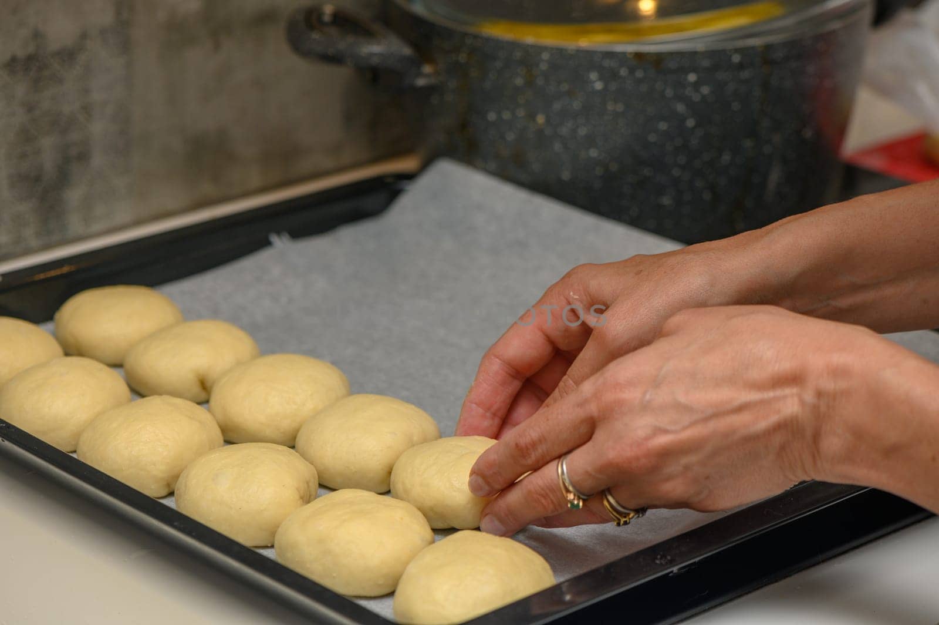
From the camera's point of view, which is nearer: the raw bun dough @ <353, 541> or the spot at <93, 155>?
The raw bun dough @ <353, 541>
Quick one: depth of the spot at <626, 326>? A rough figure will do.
0.65 m
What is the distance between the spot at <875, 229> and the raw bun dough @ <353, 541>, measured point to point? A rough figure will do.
0.26 m
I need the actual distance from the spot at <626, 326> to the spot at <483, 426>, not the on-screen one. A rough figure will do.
0.10 m
